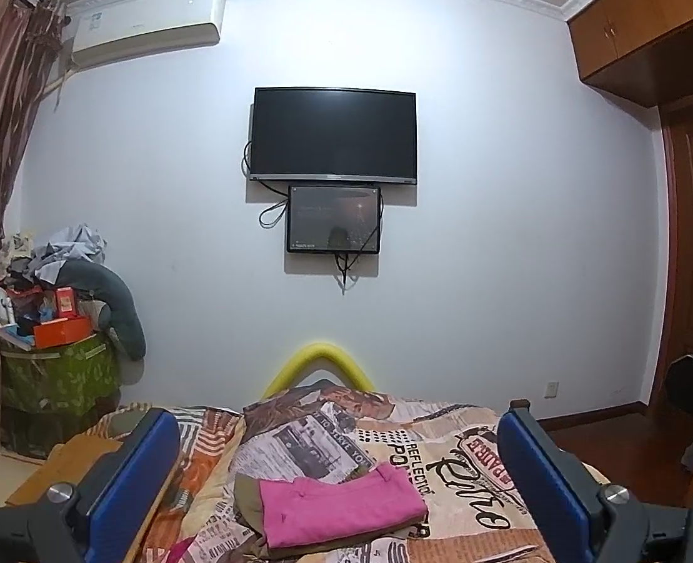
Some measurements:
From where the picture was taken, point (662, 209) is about 178.9 cm away.
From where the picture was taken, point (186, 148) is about 157.0 cm away.
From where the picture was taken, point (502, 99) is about 167.2 cm away.
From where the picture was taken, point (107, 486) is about 7.1 cm away.
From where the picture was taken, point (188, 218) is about 159.4 cm away.
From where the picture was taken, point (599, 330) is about 182.7 cm away.
